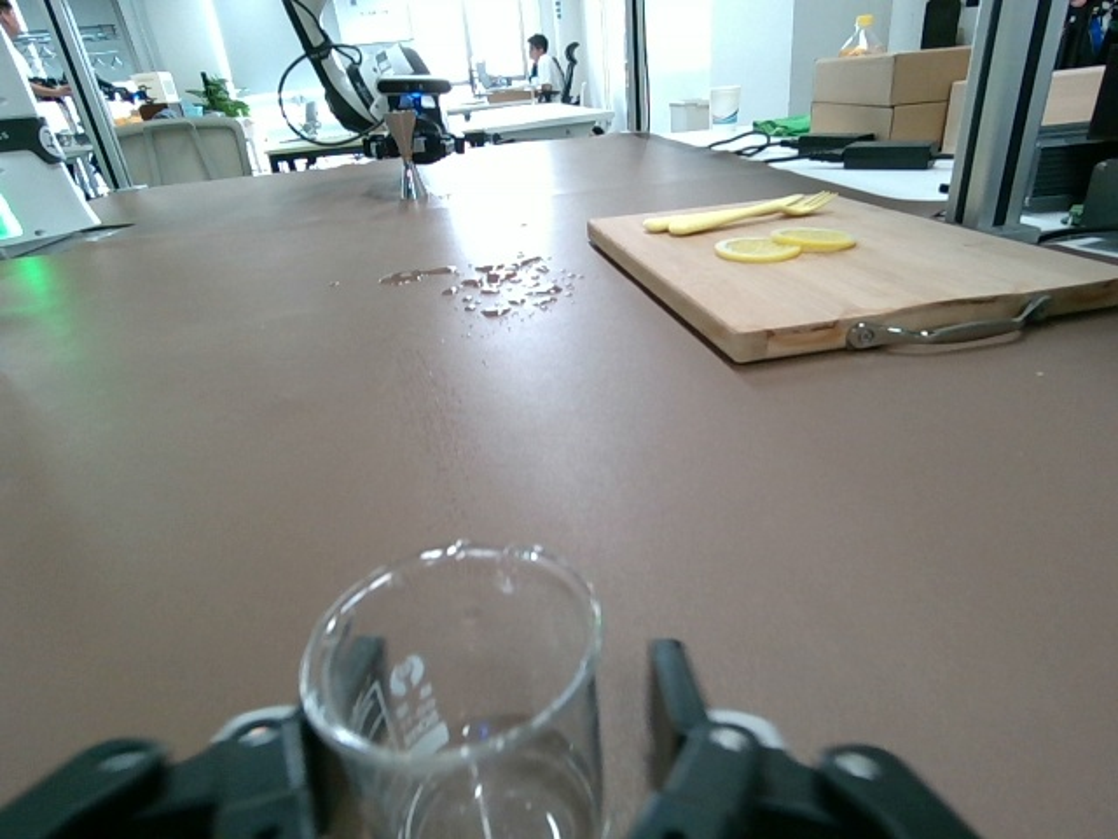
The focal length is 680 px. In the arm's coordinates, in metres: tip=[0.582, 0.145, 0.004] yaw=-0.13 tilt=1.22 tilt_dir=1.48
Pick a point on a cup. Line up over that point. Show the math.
Cup: at (448, 668)
Spot straight below the gripper: (518, 668)
Error right in the image ~ -0.015 m
Error up in the image ~ -0.006 m
Image right, in the arm's axes = (cos(yaw), sin(yaw)) = (cos(-0.13), sin(-0.13)) = (0.992, -0.130)
Image up, in the arm's axes = (-sin(yaw), cos(yaw)) = (0.130, 0.992)
Move = error right * image right + error up * image up = -0.015 * (0.992, -0.130) + (-0.006) * (0.130, 0.992) = (-0.016, -0.004) m
New position = tip + move = (0.582, 0.145) + (-0.016, -0.004) = (0.566, 0.141) m
Length of the move = sqrt((-0.016)**2 + (-0.004)**2) = 0.016 m
Lined up already (within 0.02 m)? 0.016 < 0.02, so yes
